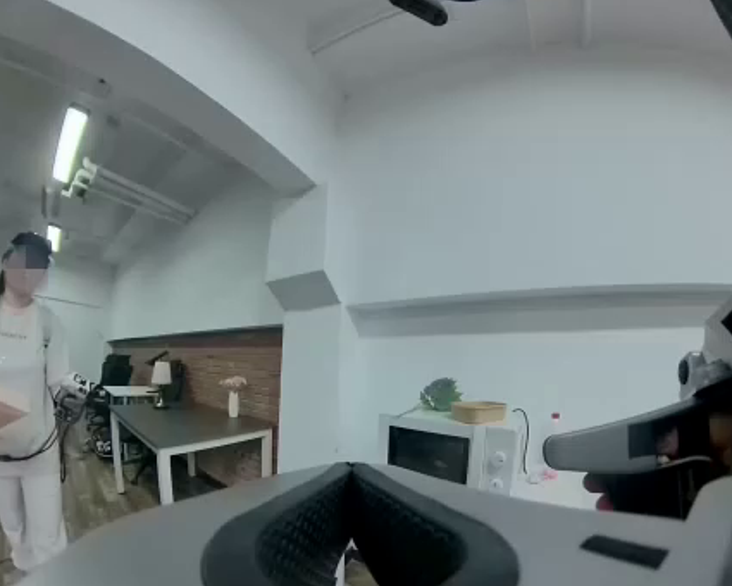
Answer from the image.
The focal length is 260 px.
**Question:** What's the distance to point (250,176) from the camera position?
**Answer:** about 2.29 m

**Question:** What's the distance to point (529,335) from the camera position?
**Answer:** about 1.03 m

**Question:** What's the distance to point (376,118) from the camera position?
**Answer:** about 1.60 m

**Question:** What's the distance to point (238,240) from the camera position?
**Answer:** about 2.07 m

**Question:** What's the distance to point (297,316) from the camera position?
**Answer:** about 1.45 m

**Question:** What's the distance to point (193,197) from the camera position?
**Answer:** about 2.91 m

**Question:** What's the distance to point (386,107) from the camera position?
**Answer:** about 1.59 m

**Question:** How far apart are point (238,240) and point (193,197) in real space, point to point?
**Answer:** about 1.60 m

